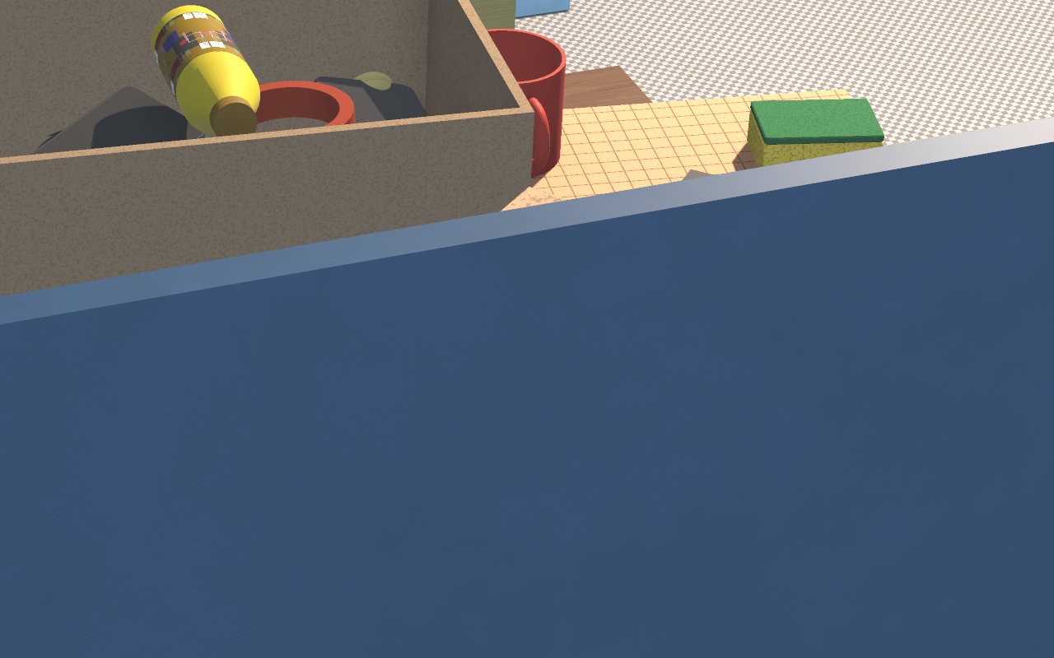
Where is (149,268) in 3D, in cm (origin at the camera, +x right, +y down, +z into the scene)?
(-25.3, -4.1, 196.6)

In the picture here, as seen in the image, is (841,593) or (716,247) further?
(841,593)

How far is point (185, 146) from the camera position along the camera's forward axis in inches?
75.74

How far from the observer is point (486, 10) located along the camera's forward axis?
8.631 feet

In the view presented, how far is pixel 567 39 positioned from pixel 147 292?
2.918 m

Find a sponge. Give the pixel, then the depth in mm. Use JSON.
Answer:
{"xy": [810, 129], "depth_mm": 2260}

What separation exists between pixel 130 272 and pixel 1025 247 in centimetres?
79.1

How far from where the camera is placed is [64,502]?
1.210 metres

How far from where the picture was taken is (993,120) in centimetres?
392.4

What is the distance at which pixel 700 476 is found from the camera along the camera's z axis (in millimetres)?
1343

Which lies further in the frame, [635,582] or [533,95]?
[533,95]

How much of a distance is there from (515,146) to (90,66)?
358mm

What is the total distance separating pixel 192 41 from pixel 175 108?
0.171 m

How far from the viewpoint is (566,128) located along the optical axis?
2318 mm

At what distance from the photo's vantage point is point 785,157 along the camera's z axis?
2256mm

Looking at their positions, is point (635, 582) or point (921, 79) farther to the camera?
point (921, 79)

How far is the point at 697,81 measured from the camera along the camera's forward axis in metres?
3.978

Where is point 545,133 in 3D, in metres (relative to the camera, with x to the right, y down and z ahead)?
(0.014, -0.146, 2.189)
